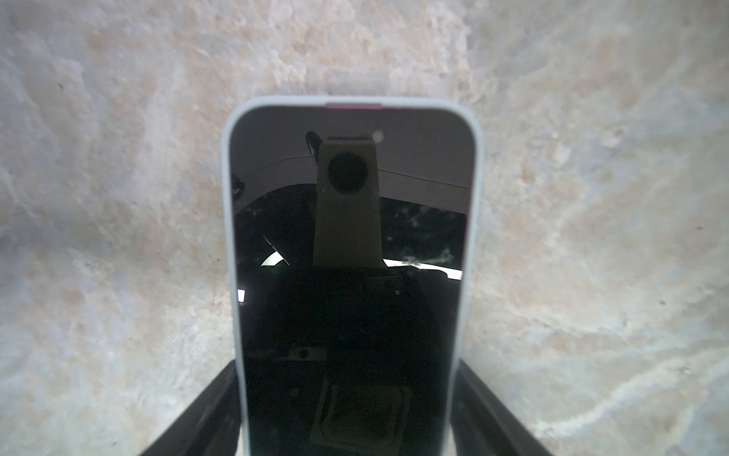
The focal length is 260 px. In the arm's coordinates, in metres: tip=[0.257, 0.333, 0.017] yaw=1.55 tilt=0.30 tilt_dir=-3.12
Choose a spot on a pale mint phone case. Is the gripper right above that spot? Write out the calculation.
Pale mint phone case: pixel (229, 237)
Going straight down, the gripper lands at: (342, 374)
Error right in the image ≈ -0.038 m
Error up in the image ≈ 0.048 m
Image right, in the arm's axes = (cos(yaw), sin(yaw)) = (cos(1.55), sin(1.55)) = (0.021, 1.000)
Image up, in the arm's axes = (-sin(yaw), cos(yaw)) = (-1.000, 0.021)
Move = error right × image right + error up × image up = -0.038 × (0.021, 1.000) + 0.048 × (-1.000, 0.021) = (-0.049, -0.037) m
Target = tip + move = (0.257, 0.333) + (-0.049, -0.037) = (0.208, 0.296) m
Distance to move = √((-0.049)² + (-0.037)²) = 0.061 m
Lined up (within 0.02 m)? 0.061 ≥ 0.02, so no
